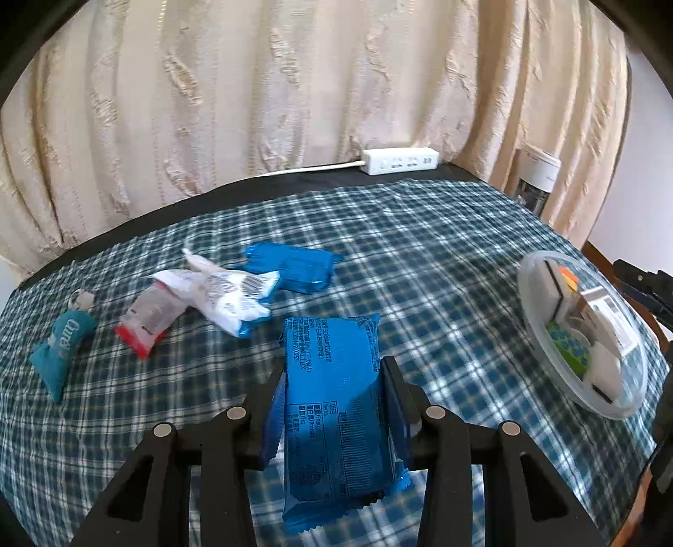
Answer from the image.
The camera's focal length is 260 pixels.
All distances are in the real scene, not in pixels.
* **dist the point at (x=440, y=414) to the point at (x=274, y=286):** 6.0 inches
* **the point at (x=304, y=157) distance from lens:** 16.4 inches
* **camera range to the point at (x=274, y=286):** 7.6 inches
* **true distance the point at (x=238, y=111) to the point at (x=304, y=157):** 5.9 inches
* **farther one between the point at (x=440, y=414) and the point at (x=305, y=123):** the point at (x=305, y=123)
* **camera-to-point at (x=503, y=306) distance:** 8.8 inches
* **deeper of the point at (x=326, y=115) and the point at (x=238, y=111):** the point at (x=326, y=115)
